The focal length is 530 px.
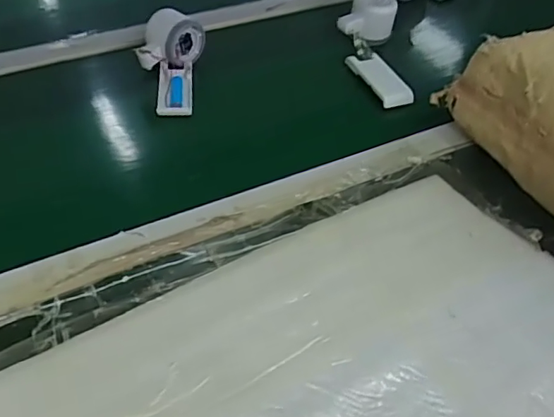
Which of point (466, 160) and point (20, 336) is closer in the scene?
point (20, 336)

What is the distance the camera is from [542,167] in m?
0.515

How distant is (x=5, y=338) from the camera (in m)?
0.386

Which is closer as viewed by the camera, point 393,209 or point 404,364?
point 404,364

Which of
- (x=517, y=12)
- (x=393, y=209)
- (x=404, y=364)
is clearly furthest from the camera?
(x=517, y=12)

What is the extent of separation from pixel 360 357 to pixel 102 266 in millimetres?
221

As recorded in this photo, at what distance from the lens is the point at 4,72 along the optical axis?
0.627 metres

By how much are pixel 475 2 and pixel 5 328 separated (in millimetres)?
1450

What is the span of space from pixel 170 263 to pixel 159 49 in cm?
31.1

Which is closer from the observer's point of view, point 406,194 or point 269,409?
point 269,409

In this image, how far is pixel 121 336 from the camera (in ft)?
1.287

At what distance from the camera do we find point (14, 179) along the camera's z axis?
591mm

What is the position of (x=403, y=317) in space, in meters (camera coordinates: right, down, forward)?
(0.098, 0.086, 0.422)

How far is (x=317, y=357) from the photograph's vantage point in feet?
1.301

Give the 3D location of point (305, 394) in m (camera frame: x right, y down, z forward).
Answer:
(0.020, 0.132, 0.379)

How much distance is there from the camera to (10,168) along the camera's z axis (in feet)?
1.946

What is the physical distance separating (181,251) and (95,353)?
0.361 ft

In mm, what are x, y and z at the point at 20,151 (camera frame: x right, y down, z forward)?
(-301, -67, 600)

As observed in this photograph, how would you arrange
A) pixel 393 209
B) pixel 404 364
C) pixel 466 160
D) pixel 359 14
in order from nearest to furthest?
pixel 404 364 < pixel 393 209 < pixel 466 160 < pixel 359 14

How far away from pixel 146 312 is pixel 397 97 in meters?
0.385

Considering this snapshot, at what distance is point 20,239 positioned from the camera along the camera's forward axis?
1.878 ft

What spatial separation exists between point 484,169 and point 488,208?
0.194ft

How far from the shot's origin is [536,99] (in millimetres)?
503
